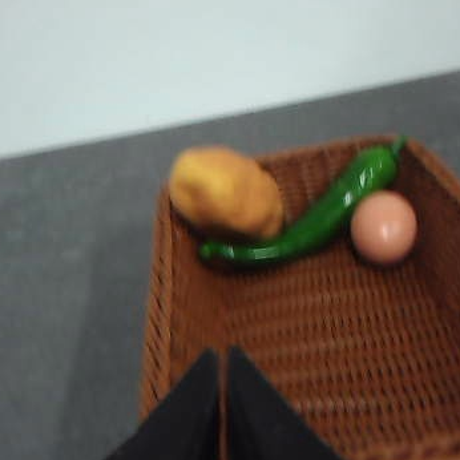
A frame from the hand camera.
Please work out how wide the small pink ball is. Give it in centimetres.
approx. 4.2 centimeters
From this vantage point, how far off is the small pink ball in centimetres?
approx. 38.3 centimeters
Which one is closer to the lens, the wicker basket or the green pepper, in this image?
the wicker basket
